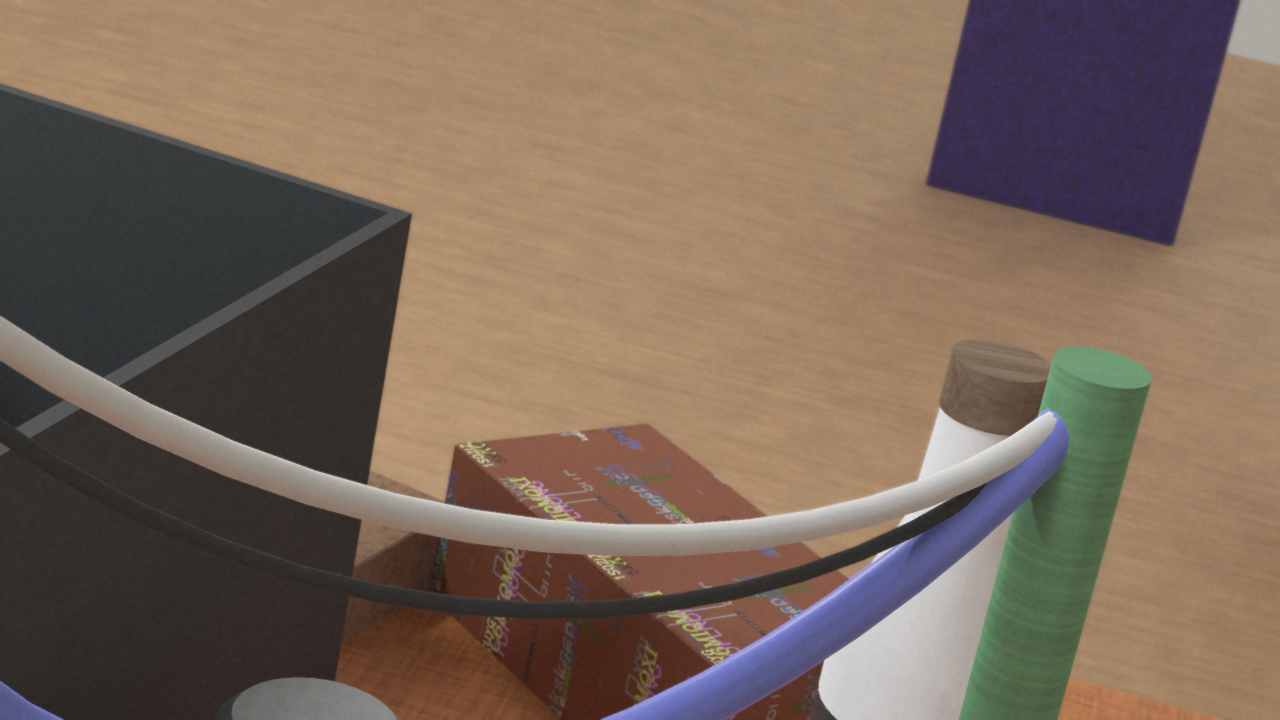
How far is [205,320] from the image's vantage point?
779mm

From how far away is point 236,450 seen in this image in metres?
0.493

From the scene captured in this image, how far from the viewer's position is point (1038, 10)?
4154 millimetres

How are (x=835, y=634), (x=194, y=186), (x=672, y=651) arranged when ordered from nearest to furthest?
(x=835, y=634)
(x=194, y=186)
(x=672, y=651)

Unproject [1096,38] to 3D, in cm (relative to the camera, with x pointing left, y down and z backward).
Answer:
(-65.9, -46.4, -414.9)

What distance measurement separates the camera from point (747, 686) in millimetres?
579

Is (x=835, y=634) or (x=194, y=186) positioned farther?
(x=194, y=186)

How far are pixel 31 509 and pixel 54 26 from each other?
3614 mm

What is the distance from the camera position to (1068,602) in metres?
0.612

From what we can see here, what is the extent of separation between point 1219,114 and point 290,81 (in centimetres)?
169.6

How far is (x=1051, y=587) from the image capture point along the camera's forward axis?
61.0cm

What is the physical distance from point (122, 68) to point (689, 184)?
82.4 centimetres

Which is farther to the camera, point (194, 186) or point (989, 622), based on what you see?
point (194, 186)

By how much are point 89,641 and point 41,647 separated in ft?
0.088

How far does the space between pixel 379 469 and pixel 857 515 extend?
8.141 ft

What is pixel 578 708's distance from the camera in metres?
1.049

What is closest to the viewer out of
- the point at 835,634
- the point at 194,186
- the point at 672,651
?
the point at 835,634

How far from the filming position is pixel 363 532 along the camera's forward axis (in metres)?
1.095

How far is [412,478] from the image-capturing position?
119.38 inches

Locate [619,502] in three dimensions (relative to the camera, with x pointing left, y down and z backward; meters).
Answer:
(0.008, 0.054, -1.084)

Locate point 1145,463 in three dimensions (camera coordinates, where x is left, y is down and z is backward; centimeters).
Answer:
(-60.6, 12.4, -344.6)

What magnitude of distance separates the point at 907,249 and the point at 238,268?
3.138 meters
